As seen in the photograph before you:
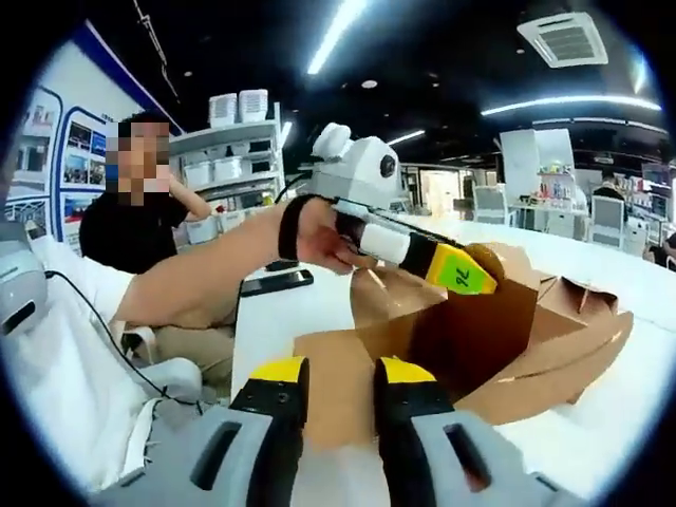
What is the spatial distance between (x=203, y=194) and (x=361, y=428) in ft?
8.710

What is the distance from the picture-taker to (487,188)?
2.173 meters

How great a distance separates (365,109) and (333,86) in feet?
3.274

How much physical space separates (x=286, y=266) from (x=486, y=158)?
5736 millimetres

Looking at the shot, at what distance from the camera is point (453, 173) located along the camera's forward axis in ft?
15.369

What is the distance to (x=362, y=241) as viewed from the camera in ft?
0.509

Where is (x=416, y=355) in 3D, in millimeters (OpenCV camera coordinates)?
(70, 94, 184)

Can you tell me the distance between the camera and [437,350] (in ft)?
0.614

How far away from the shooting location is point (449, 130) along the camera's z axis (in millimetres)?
4003

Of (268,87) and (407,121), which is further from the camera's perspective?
(407,121)

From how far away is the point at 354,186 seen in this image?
0.575 feet

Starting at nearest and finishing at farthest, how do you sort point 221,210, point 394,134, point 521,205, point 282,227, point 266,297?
point 282,227 < point 266,297 < point 521,205 < point 221,210 < point 394,134

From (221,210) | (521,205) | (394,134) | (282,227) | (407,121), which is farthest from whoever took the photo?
(394,134)

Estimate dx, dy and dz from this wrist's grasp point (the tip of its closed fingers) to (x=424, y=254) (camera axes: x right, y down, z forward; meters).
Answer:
(0.041, -0.056, 0.008)

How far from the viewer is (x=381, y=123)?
395.2 cm

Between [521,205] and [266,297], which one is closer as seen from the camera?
[266,297]

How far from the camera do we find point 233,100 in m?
1.690

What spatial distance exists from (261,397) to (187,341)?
69.7cm

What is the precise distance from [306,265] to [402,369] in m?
0.549

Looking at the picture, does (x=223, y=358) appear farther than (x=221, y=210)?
No

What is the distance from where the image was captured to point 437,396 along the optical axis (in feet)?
0.224

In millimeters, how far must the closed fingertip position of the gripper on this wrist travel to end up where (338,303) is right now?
260

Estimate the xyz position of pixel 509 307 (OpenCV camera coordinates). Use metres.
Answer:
(0.111, 0.035, 0.113)

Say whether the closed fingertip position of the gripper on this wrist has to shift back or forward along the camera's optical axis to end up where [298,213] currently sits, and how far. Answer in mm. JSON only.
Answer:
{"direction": "forward", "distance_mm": 82}

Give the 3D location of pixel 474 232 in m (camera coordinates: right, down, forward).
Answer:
(0.559, -0.093, 0.814)

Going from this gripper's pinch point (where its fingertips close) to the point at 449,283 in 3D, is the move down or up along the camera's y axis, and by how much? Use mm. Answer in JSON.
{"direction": "up", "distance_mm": 37}

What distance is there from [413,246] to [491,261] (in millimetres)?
53
